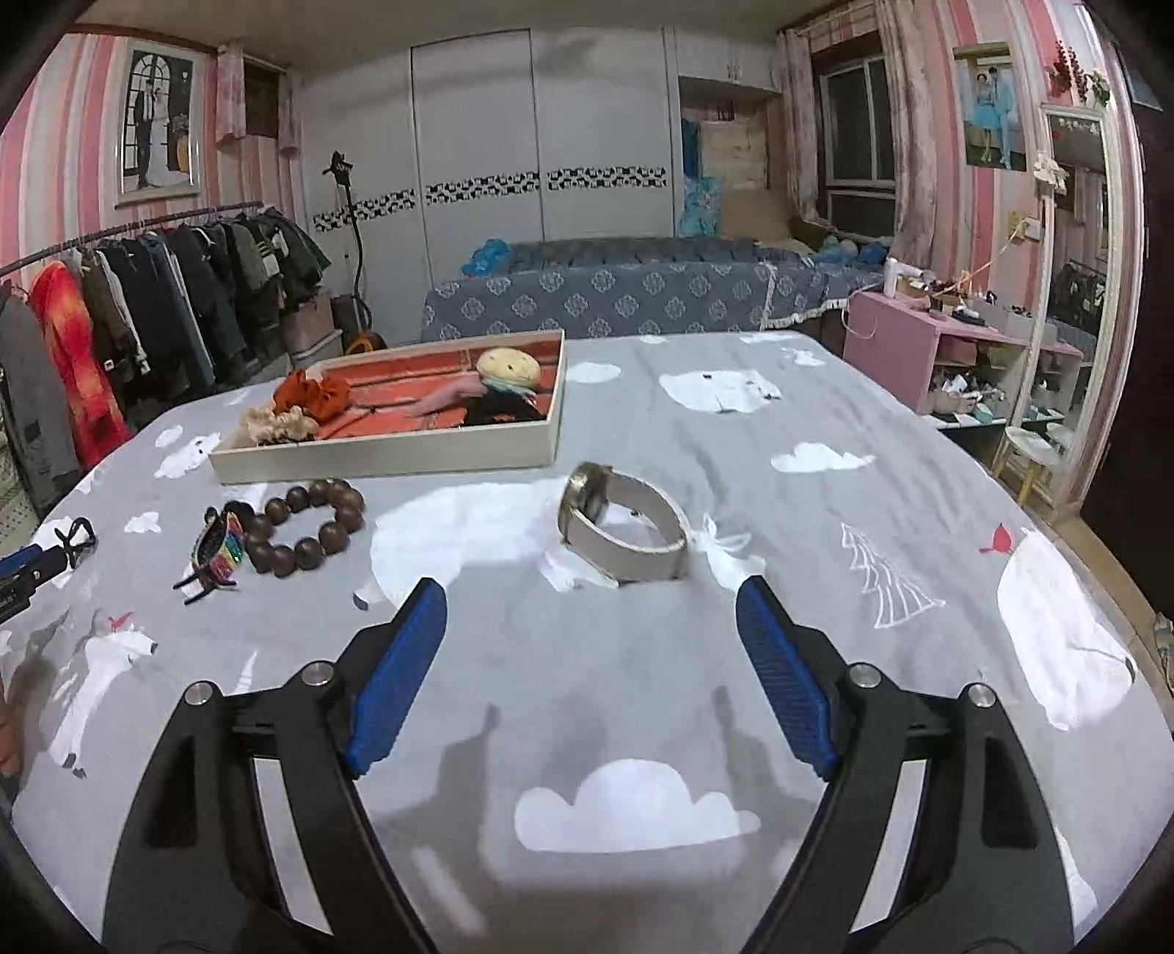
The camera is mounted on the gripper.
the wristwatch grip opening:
0.070 meters
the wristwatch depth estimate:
0.246 meters
